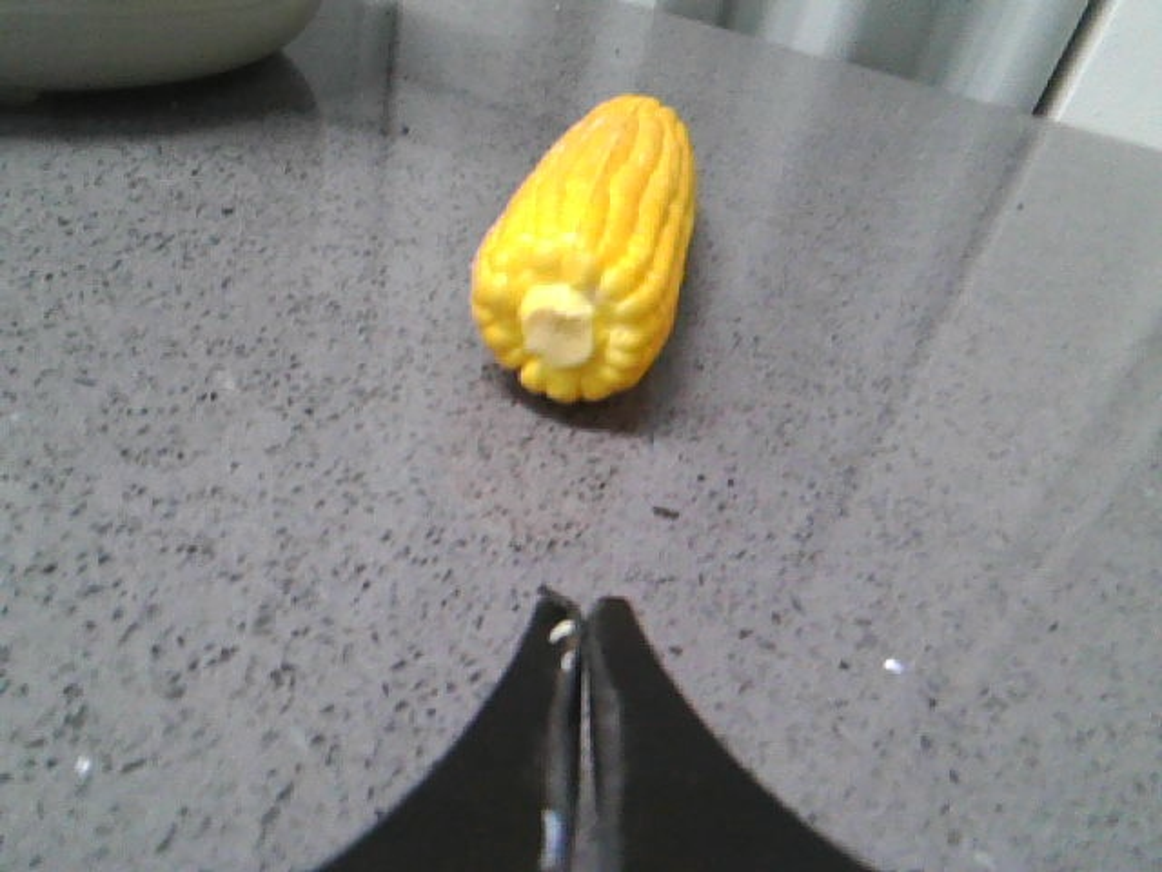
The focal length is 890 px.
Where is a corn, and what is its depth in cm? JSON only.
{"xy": [578, 267], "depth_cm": 19.8}
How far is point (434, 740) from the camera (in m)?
0.146
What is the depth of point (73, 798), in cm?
12.8
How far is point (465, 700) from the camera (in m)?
0.153
